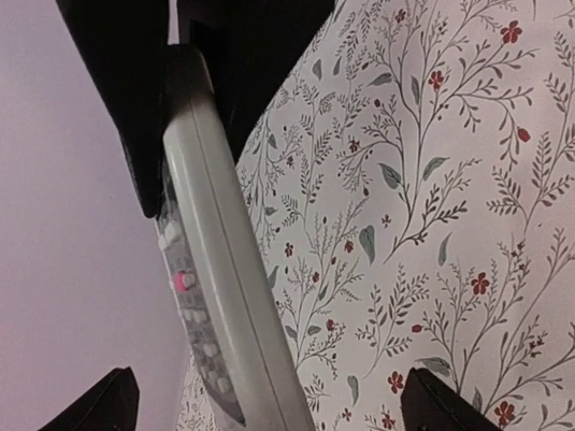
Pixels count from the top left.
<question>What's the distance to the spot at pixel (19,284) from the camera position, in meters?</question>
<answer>Somewhere near 0.503 meters.</answer>
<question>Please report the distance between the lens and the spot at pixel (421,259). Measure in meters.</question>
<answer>About 0.264 meters.</answer>
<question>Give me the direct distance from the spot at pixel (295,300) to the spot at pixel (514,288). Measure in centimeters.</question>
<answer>About 24.2 centimeters, straight-line.</answer>
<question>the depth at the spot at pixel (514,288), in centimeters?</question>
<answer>About 19.8 centimeters.</answer>
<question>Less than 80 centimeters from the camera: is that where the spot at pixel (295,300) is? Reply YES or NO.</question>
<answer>YES</answer>
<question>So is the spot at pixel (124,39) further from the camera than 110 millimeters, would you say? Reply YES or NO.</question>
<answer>NO</answer>
